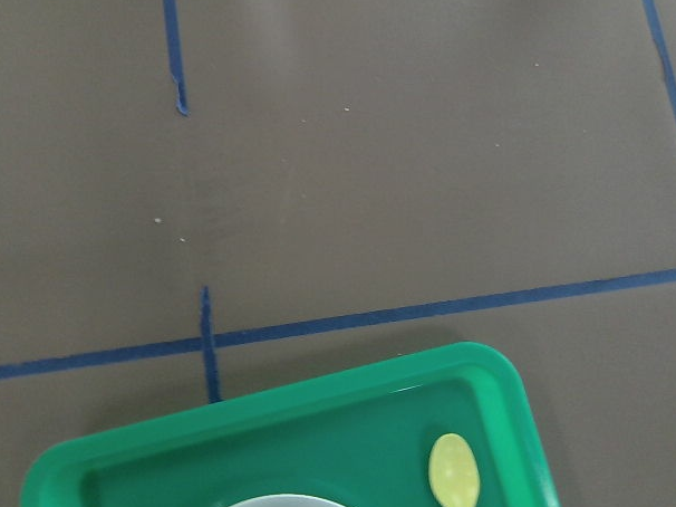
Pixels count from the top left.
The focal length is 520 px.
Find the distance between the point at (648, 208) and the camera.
40.3cm
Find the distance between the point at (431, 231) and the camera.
38.7cm
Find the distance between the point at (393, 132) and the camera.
39.7cm
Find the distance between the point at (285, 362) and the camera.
36.4cm
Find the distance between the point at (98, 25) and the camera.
39.1cm
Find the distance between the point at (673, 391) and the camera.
38.1cm
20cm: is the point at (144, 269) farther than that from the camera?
Yes
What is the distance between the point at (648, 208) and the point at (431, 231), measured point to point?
17.4cm
